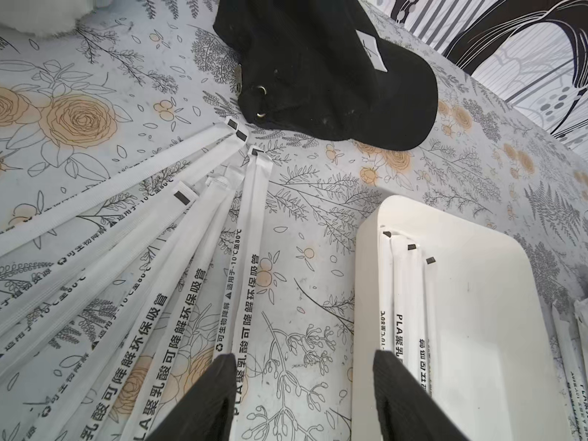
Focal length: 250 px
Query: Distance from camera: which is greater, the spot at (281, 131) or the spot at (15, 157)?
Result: spot at (281, 131)
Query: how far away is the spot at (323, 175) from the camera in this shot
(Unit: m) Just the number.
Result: 0.226
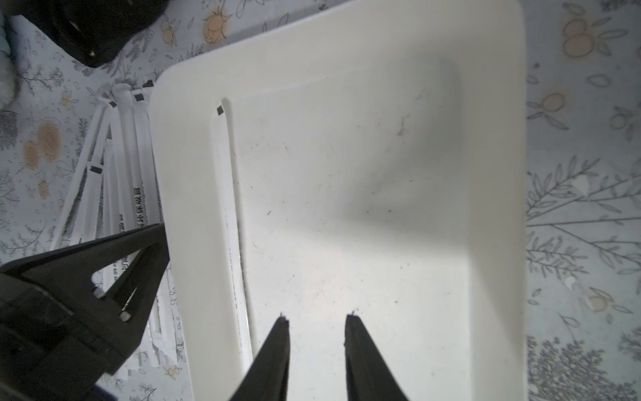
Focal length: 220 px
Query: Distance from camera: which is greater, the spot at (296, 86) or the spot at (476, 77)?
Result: spot at (296, 86)
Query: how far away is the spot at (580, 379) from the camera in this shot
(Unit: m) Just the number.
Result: 0.119
